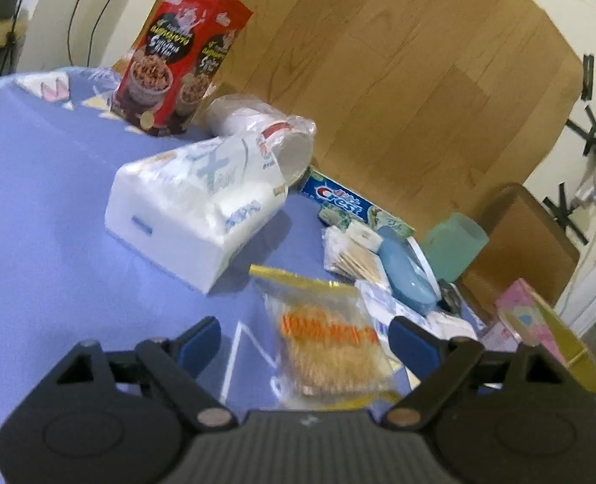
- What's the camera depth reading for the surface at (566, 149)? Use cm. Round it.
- 46 cm
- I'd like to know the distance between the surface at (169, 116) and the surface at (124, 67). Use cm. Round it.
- 21 cm
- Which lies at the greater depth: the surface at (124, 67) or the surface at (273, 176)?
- The surface at (124, 67)
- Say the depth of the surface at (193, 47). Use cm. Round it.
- 29 cm
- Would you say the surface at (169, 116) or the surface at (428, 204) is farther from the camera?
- The surface at (428, 204)
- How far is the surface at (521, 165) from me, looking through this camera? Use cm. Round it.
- 49 cm
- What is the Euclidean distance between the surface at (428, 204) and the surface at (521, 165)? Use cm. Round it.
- 21 cm
